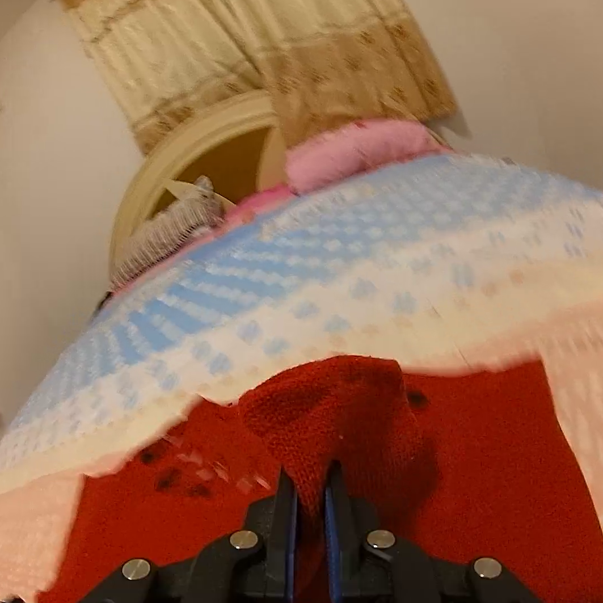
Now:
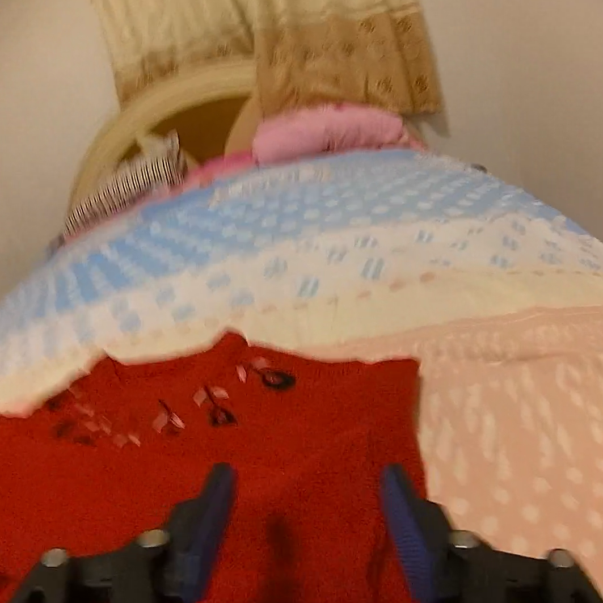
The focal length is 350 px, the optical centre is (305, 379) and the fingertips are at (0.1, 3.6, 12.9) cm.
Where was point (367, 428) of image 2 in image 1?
[513, 433]
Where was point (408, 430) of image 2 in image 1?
[554, 429]
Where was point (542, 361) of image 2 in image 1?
out of view
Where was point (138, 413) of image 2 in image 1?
[260, 454]
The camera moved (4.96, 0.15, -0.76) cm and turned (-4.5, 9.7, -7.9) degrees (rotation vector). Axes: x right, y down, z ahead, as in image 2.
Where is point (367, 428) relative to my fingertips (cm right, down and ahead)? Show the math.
Same point in image 1: (513, 433)
Lens distortion: too large to triangulate
Estimated depth ≈ 19.5 cm
Right of the camera = (x − centre x) × depth / focal length = (367 − 305) × 19.5 / 350 = 3.5 cm
Down from the camera = (y − centre y) × depth / focal length = (428 − 379) × 19.5 / 350 = 2.7 cm
Offset = (right, down, depth) − fingertips = (3.5, 2.7, 19.5) − (0.1, 3.6, 12.9) = (3.4, -0.9, 6.6) cm
Between the fingers? no
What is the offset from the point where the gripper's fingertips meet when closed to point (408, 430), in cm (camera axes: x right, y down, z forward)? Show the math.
Same point in image 1: (554, 429)
Lens distortion: too large to triangulate
Estimated depth ≈ 19.4 cm
Right of the camera ≈ 5.9 cm
Down from the camera ≈ 3.0 cm
Offset = (right, down, depth) − fingertips = (5.9, 3.0, 19.4) − (0.1, 3.6, 12.9) = (5.8, -0.6, 6.5) cm
Between the fingers? no
